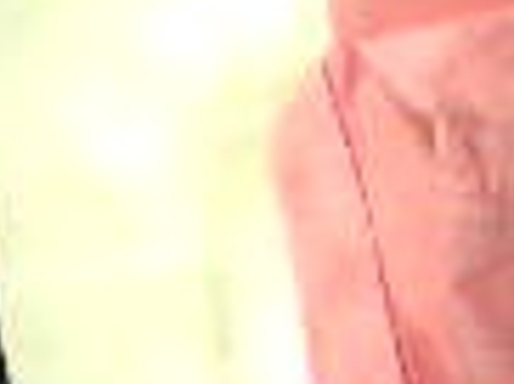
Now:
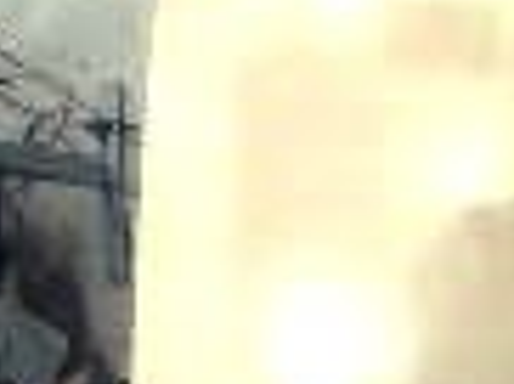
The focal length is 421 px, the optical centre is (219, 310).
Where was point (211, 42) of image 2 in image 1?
[29, 309]
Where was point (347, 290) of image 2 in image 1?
out of view
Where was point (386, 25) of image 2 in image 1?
[141, 306]
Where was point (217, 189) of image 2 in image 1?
out of view
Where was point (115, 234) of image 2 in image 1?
hidden
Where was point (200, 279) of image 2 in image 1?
out of view
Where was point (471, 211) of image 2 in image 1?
out of view
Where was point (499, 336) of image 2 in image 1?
out of view
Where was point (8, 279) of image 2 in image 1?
out of view
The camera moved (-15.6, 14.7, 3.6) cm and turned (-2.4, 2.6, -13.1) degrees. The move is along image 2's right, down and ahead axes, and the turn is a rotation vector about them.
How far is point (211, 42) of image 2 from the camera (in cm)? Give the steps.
In image 1: (29, 309)
Lens distortion: too large to triangulate
Estimated depth: about 27.9 cm
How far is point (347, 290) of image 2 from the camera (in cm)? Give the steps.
In image 1: out of view, so can't triangulate
Estimated depth: about 24.3 cm
